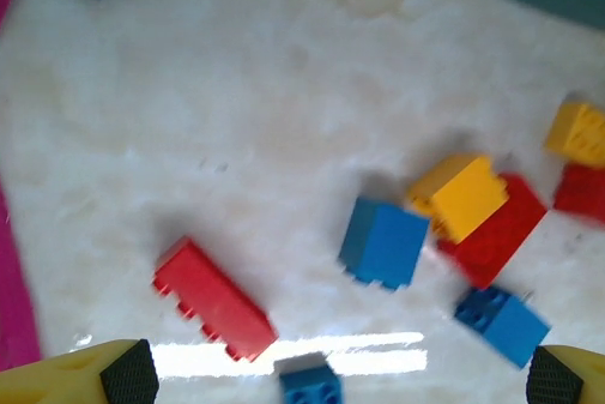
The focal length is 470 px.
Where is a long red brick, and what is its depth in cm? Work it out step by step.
Location: (216, 300)
Endpoints: (163, 255), (262, 351)
Span in the image = sqrt((262 - 163)**2 + (351 - 255)**2) = 138 px
Actual span ~ 6.5 cm
Depth = focal length * actual span / span in the image = 470 * 6.5 / 138 = 22.1 cm
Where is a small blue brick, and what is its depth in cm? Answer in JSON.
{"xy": [313, 402], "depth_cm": 25.0}
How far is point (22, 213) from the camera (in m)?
0.217
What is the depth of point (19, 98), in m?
0.212
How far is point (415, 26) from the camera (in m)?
0.269
